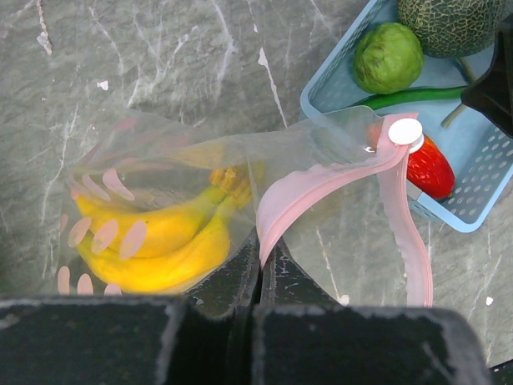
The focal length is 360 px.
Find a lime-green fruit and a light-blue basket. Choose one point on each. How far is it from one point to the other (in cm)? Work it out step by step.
Lime-green fruit: at (388, 63), depth ≈ 35.7 cm
Light-blue basket: at (483, 154), depth ≈ 40.7 cm
Gap across the image ≈ 14.9 cm
Depth gap = 40.7 - 35.7 = 5.0 cm
Total distance = √(gap across the image² + depth gap²) = √(14.9² + 5.0²) = 15.7 cm
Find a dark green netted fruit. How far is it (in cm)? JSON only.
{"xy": [454, 17], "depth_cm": 34.8}
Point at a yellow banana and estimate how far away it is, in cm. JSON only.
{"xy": [142, 275], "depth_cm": 26.5}
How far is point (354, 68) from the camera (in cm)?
39.6
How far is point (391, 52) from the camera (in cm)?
35.4
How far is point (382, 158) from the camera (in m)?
0.164
